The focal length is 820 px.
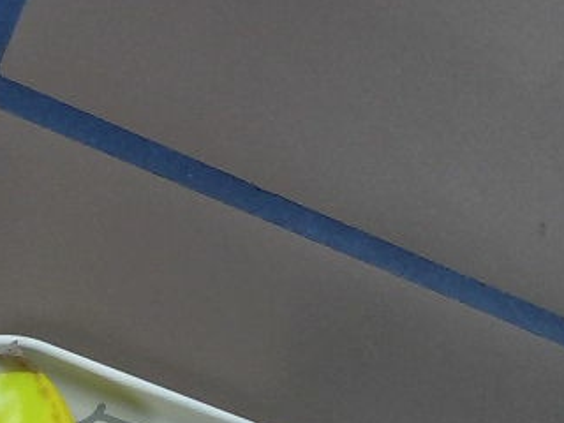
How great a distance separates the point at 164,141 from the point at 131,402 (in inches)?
3.35

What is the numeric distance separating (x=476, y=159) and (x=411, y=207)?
3.2cm

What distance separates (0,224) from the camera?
0.807 feet

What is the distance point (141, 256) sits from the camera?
0.26 m

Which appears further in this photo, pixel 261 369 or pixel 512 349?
pixel 512 349

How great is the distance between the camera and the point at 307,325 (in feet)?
0.91

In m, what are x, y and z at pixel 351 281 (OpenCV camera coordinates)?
(0.024, 0.024, 0.286)

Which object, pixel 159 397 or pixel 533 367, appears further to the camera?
pixel 533 367

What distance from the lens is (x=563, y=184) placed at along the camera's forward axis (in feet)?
1.05

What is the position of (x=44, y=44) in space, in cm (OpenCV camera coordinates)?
(-7.5, -5.3, 25.7)

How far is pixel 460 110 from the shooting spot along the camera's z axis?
0.31 m

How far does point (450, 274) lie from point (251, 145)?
0.281ft

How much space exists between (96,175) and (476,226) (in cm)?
13.8

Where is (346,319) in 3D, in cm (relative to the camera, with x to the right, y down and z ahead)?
(2.2, 3.7, 28.4)

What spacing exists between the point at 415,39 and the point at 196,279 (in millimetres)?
117

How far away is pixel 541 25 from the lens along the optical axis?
324 millimetres

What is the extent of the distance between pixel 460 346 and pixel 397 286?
0.03m

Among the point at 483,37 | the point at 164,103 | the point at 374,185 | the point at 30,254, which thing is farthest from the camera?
the point at 483,37

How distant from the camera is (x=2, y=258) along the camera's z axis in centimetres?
24.5

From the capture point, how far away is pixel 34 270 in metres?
0.25

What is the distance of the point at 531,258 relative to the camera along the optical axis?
312 millimetres

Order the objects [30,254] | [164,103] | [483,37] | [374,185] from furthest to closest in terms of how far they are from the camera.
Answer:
[483,37] → [374,185] → [164,103] → [30,254]

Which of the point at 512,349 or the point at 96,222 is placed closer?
the point at 96,222
